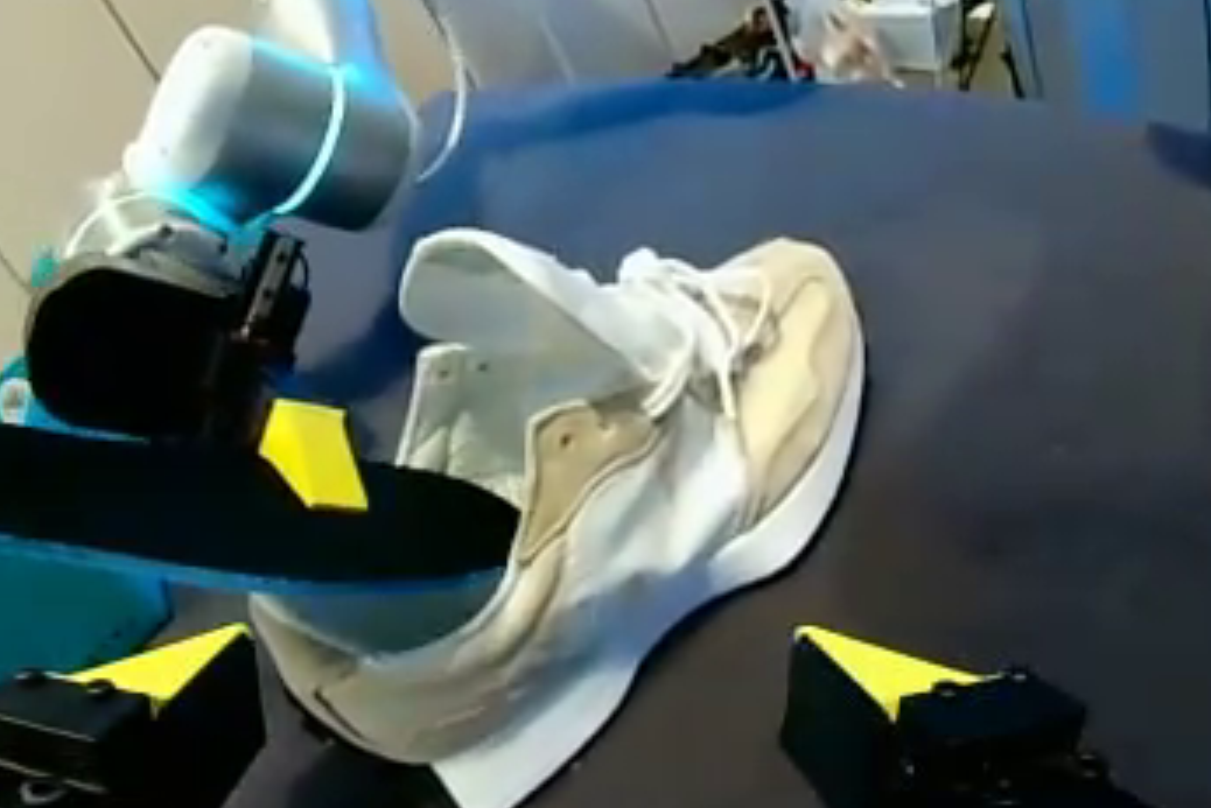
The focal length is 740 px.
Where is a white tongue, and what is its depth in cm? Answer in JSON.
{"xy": [484, 292], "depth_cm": 23.8}
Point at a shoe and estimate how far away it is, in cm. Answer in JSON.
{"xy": [663, 414], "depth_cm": 23.7}
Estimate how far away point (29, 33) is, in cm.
170.6
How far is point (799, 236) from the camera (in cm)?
42.4
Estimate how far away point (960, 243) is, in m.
0.352
